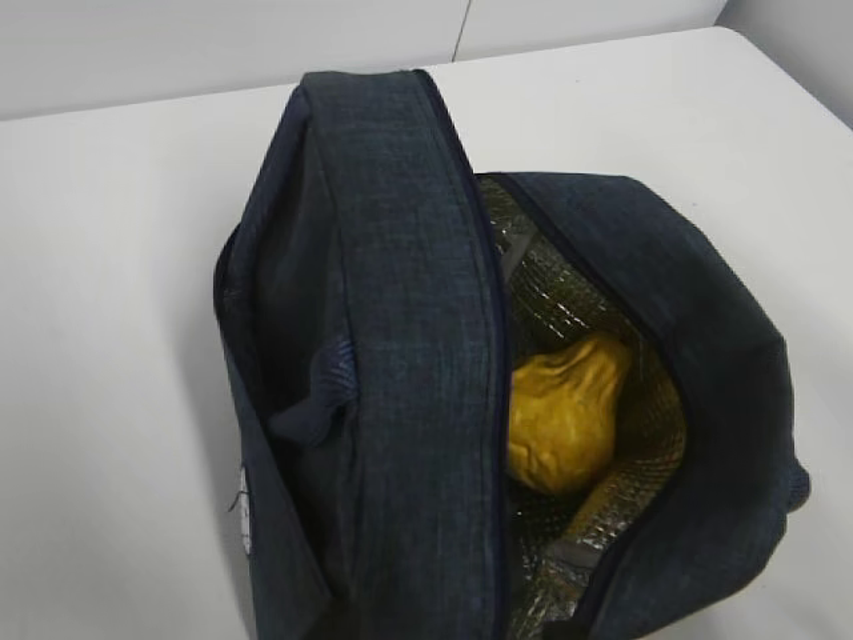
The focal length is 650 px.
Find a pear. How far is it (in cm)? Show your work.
Location: (565, 411)
Edge pixels: (545, 492), (579, 341)
Size in the image = √((579 − 545)² + (492 − 341)²) = 155 px
Real size ≈ 8.1 cm
Distance from the camera = focal length × real size / size in the image = 650 × 8.1 / 155 = 34.0 cm
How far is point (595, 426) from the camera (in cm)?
32.4
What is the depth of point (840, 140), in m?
0.61
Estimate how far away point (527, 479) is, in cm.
32.4
